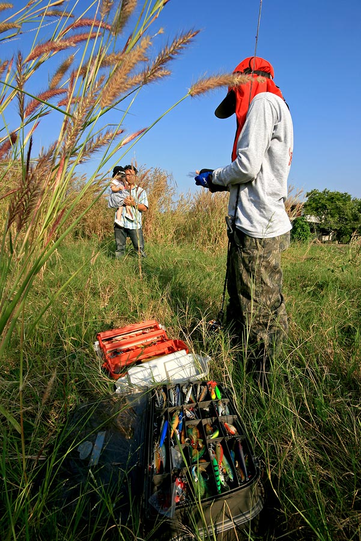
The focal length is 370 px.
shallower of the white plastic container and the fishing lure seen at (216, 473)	The fishing lure.
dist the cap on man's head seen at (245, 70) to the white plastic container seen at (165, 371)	1.28 metres.
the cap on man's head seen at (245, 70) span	0.31 metres.
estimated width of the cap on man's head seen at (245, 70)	0.16 metres.
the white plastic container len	0.38 metres.
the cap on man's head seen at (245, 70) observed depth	1.52 metres.
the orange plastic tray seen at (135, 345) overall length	0.37 metres.
